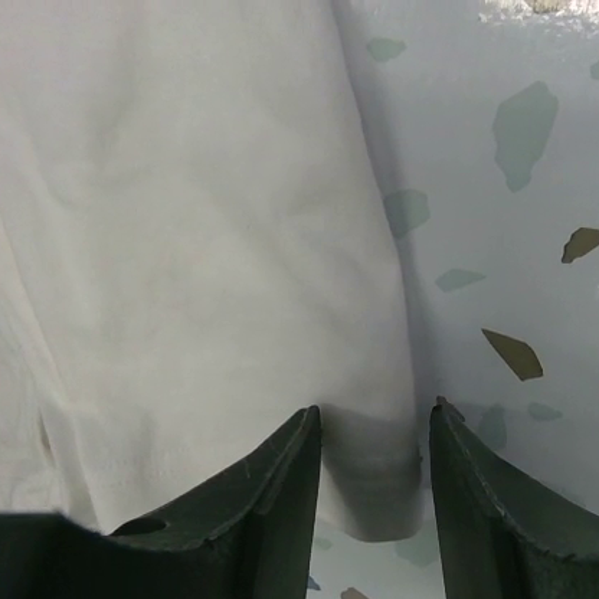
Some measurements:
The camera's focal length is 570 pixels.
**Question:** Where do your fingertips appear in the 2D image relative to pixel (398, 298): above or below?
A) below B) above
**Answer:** A

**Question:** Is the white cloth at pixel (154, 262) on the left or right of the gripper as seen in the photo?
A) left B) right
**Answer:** A

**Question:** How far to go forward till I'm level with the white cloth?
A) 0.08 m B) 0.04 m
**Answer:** B

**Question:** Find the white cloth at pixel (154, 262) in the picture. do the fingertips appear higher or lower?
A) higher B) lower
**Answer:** B

